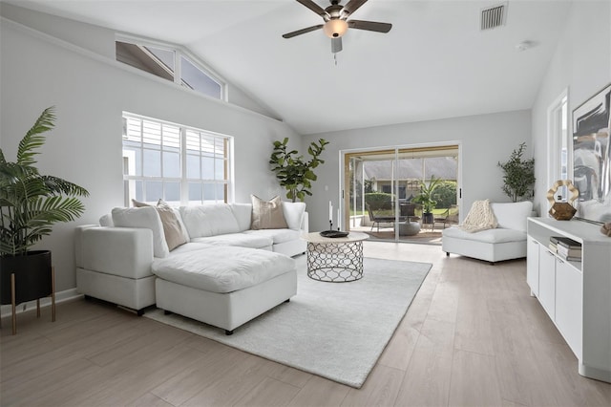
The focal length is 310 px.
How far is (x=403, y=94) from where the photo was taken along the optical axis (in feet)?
16.5

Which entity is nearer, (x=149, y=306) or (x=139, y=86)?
(x=149, y=306)

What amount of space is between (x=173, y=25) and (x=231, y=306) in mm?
3380

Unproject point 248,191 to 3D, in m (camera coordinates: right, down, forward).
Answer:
(-1.02, -0.22, 5.54)

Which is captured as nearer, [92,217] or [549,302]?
[549,302]

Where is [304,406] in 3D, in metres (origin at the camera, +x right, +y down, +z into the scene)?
(-0.01, 0.94, 1.43)

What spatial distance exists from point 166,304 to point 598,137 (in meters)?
3.58

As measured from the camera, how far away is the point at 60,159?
298 cm

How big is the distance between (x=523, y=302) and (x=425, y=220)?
3461 millimetres

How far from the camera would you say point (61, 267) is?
9.76 ft

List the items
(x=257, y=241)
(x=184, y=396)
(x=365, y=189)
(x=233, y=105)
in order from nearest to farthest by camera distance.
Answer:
(x=184, y=396)
(x=257, y=241)
(x=233, y=105)
(x=365, y=189)

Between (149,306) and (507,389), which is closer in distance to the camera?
(507,389)

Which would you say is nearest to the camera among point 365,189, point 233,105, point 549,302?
point 549,302

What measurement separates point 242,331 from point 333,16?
9.45 ft

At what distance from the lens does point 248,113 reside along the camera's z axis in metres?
5.46

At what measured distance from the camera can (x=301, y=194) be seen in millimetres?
6113

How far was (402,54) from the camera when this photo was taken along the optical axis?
13.5 feet

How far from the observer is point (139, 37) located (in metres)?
3.84

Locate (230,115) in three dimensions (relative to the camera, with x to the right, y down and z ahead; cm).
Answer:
(-125, -147, 511)

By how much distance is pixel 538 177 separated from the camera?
456cm

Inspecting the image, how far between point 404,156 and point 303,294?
4267 millimetres

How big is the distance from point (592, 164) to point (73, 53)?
15.8 feet

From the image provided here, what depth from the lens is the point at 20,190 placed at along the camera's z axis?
2.29 metres
